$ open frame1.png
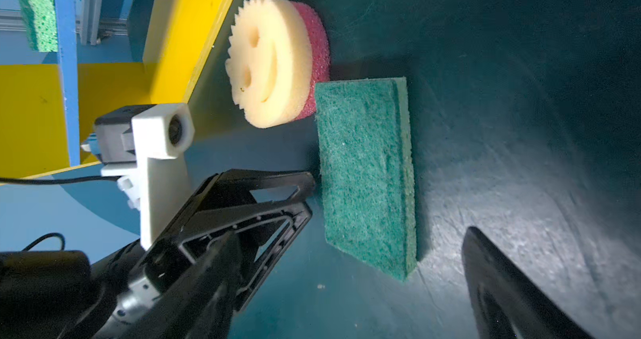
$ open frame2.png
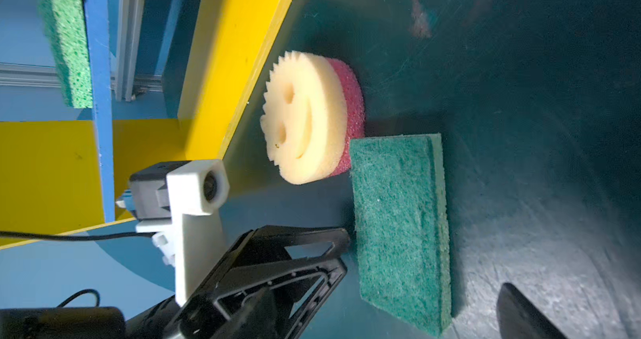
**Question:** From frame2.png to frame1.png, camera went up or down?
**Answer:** down

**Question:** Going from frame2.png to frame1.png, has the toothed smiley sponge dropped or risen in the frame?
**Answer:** risen

